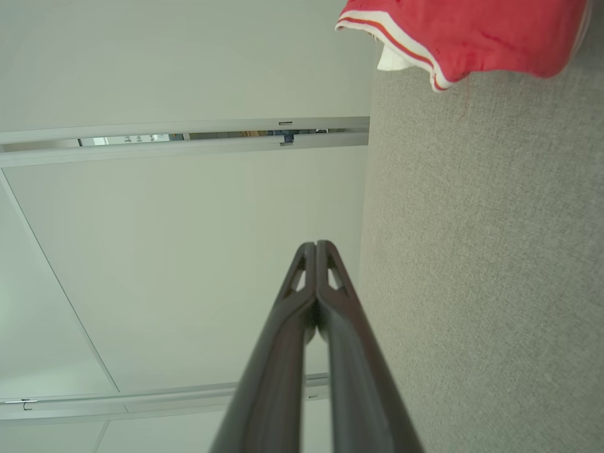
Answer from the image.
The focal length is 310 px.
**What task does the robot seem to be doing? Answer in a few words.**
Possibly handling or folding fabric.

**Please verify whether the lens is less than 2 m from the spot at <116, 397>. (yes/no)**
yes

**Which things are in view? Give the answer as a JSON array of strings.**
["gripper", "red fabric item with white trim", "grey textured surface", "white panels with metallic rails"]

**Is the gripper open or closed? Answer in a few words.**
It looks closed.

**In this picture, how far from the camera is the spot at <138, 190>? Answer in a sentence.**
Its depth is about 0.841 m.

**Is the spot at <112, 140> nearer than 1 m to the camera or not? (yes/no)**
yes

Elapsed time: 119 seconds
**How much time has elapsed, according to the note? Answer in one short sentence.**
The elapsed time is 119 seconds.

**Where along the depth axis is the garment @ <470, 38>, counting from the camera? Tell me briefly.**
Close to 0.131 m.

